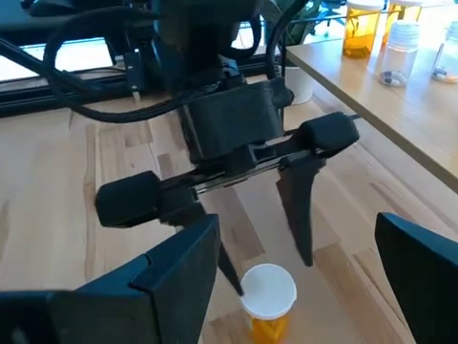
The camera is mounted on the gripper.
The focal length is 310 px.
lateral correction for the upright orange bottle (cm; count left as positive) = 1.5
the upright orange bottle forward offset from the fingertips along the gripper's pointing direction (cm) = 9.0
